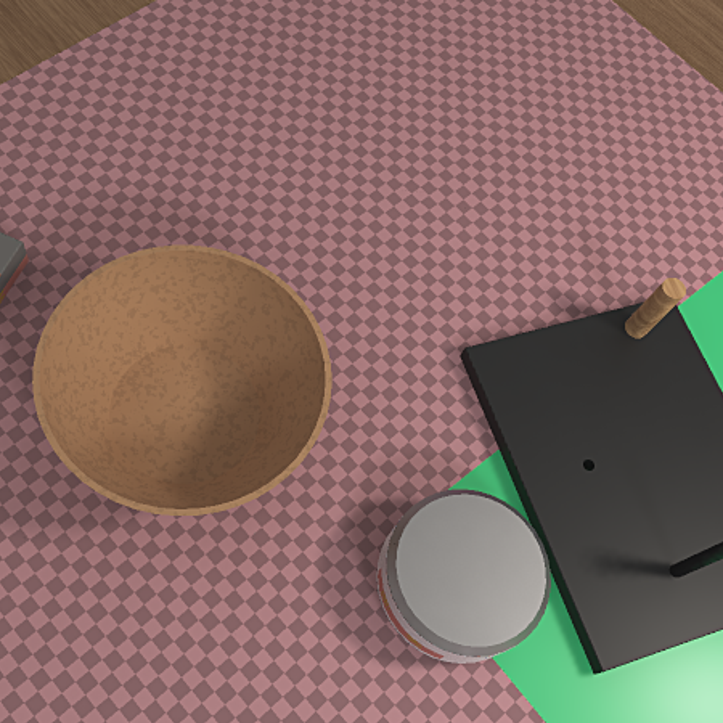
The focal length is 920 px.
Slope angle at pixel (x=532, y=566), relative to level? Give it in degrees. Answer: 0
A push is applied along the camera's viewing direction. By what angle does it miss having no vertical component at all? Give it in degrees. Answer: 63
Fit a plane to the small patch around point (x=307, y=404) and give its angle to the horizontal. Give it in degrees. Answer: 64
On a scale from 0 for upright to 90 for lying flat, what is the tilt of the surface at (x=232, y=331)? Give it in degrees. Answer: 34
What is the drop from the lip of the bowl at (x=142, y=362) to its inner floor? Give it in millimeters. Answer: 54
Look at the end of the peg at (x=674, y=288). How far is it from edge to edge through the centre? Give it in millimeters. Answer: 14
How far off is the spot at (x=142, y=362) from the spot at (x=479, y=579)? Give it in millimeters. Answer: 218
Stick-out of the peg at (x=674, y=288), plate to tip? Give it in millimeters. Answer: 49
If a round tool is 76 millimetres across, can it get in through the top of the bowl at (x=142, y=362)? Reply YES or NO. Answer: YES
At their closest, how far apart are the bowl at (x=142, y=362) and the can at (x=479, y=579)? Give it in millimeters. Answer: 62
